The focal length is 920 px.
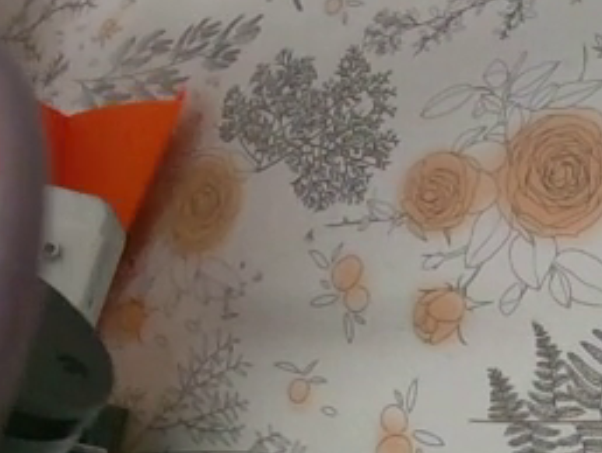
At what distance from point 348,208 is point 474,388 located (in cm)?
7.8

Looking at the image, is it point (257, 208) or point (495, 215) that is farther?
point (257, 208)

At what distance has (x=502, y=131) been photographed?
0.28 meters

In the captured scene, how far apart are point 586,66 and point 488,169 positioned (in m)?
0.04

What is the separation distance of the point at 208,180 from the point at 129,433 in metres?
0.10

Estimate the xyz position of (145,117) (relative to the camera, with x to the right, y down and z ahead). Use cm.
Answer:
(-6.0, -4.3, 36.8)

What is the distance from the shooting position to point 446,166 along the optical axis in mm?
295

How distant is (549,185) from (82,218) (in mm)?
140

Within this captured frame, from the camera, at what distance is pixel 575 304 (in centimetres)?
25.8

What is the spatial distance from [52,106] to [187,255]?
0.402 ft

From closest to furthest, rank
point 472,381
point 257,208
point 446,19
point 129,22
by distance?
point 472,381 → point 446,19 → point 257,208 → point 129,22

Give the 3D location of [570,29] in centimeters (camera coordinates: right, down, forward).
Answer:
(8.4, -6.2, 27.7)

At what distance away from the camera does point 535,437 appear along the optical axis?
10.13 inches

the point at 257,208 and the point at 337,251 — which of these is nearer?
the point at 337,251

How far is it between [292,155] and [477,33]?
0.268 ft

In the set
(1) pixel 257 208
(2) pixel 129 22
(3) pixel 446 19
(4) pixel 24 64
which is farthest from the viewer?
(4) pixel 24 64

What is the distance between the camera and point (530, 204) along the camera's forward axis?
0.897ft

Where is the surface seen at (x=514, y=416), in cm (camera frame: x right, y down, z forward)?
(6.2, 5.5, 26.3)

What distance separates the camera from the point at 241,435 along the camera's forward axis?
1.067 ft

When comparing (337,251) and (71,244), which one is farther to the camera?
(337,251)

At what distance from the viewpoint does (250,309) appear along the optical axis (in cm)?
33.5

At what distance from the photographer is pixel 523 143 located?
0.28 metres

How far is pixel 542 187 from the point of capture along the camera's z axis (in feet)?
0.89
